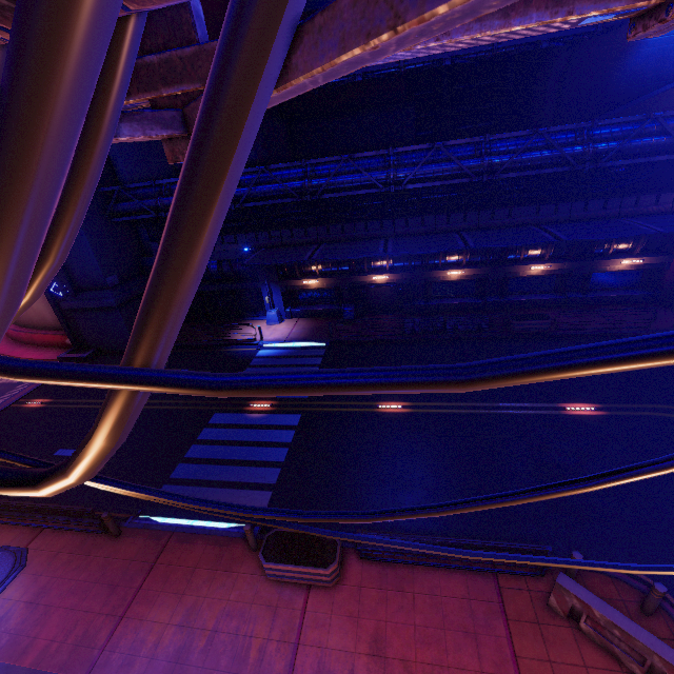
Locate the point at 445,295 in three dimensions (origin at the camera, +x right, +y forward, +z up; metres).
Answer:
(7.83, 24.20, 2.99)

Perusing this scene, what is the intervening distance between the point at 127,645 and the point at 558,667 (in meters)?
10.3

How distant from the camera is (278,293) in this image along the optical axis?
82.8ft

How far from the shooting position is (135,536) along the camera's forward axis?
1131 cm

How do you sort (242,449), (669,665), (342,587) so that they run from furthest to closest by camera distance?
(242,449) > (342,587) > (669,665)

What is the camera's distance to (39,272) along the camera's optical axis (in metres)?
2.09

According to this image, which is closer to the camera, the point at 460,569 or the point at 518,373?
the point at 518,373

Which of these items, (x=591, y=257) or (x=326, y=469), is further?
(x=591, y=257)

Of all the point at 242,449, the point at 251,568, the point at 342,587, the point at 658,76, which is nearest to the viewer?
the point at 342,587

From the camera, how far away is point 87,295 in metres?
23.2

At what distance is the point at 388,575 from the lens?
9359mm

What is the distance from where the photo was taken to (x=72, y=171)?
1.75 m

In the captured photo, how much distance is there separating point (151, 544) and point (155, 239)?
22210 millimetres

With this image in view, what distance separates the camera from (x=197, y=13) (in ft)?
6.03

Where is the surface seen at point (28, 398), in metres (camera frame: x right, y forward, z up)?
(-18.74, 20.50, -3.75)

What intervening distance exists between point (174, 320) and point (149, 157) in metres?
29.1

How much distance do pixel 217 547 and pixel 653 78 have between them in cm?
3758

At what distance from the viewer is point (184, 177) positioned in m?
1.21

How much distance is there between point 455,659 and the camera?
766 centimetres

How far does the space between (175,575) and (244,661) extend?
3.34 m

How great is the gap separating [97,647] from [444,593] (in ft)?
29.8

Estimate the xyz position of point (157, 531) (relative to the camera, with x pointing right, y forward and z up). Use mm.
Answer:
(-6069, 11391, -6567)

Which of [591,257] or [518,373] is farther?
[591,257]
